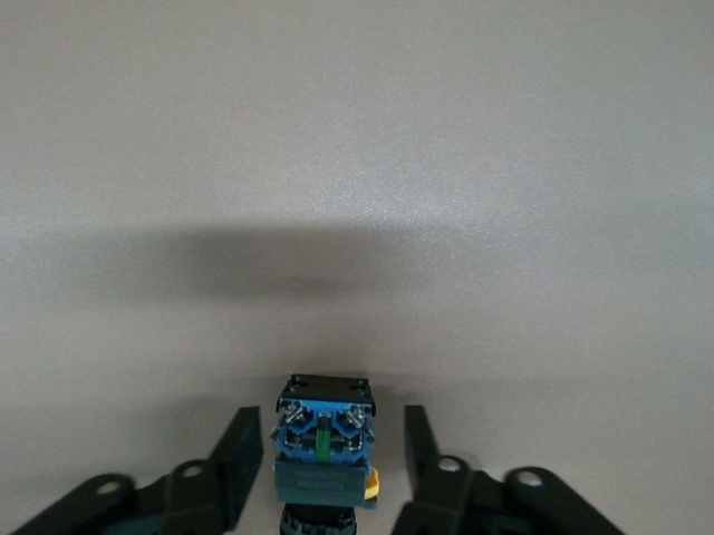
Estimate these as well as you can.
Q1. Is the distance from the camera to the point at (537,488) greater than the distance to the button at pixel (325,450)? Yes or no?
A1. no

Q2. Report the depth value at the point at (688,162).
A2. ~6.9 in

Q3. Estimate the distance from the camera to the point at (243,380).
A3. ~7.0 in

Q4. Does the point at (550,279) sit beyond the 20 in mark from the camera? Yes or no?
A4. no

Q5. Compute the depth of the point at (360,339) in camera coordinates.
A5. ~7.0 in

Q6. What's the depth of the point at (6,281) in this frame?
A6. ~6.7 in

